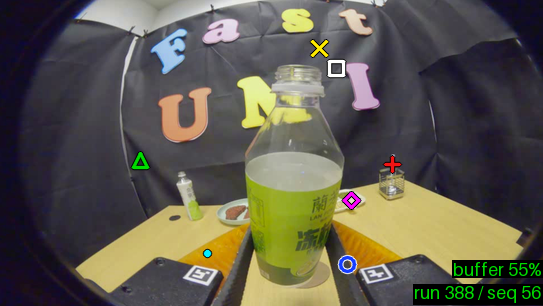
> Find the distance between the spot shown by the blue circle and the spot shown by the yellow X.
approx 37.7 in
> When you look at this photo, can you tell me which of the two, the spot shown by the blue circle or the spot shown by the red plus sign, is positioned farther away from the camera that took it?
The spot shown by the red plus sign lies farther out.
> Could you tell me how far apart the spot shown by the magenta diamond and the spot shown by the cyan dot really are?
Close to 21.3 in.
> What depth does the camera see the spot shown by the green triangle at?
29.9 in from the camera.
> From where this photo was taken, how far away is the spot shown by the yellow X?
29.1 in.
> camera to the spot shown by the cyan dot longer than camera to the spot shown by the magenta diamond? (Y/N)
N
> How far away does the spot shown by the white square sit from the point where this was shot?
Estimated at 29.5 in.
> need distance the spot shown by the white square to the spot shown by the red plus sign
I get 22.4 in.
